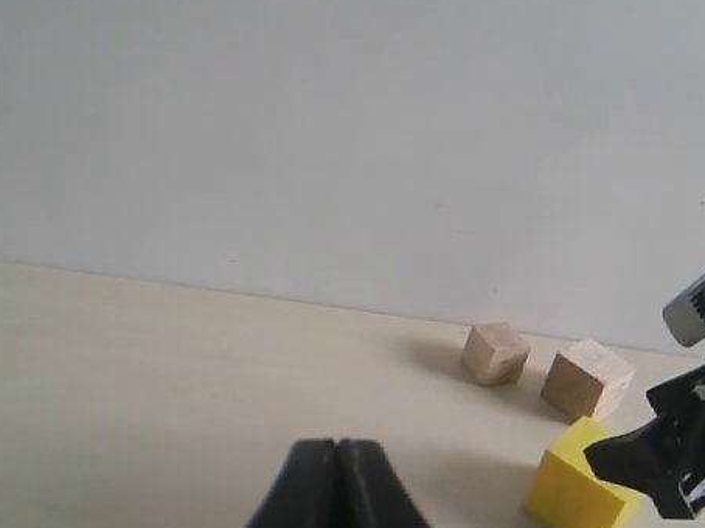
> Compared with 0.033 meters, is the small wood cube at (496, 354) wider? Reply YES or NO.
YES.
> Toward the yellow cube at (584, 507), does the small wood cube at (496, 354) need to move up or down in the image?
Down.
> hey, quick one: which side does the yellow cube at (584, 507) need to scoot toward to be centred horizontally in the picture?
Left.
